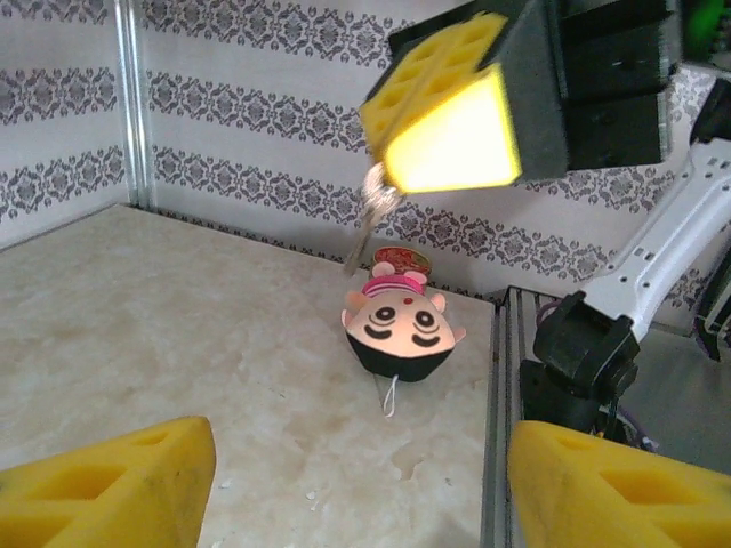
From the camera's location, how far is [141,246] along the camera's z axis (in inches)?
28.36

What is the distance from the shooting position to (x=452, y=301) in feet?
2.308

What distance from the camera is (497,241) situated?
74.6 centimetres

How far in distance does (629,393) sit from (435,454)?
0.300m

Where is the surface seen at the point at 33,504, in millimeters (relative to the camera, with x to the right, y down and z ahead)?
(-44, 31, 60)

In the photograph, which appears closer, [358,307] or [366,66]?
[358,307]

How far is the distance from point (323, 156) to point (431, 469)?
0.538 m

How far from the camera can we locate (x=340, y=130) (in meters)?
0.743

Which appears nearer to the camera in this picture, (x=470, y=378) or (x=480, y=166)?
(x=480, y=166)

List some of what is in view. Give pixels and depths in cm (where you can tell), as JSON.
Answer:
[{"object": "doll-head toy", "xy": [400, 331], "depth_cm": 47.9}, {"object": "key", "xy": [363, 234]}]

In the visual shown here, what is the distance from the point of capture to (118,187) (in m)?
0.853

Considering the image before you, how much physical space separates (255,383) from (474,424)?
24.1 cm

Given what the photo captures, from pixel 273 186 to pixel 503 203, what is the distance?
15.90 inches

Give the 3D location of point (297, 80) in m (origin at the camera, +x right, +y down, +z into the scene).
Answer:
(-0.098, -0.321, 0.728)

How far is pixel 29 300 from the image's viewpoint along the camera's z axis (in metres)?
0.558

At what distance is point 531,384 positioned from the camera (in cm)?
53.2

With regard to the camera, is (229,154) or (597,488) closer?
(597,488)

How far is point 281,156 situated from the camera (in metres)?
0.794
